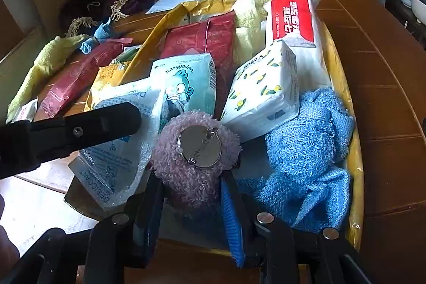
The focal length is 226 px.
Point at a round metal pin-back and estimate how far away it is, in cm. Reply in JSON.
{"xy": [195, 158], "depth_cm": 10.9}
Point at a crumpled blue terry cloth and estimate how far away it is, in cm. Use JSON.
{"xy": [306, 155], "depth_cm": 11.2}
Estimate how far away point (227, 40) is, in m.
0.204
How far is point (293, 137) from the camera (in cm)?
11.8
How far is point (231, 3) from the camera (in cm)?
27.8
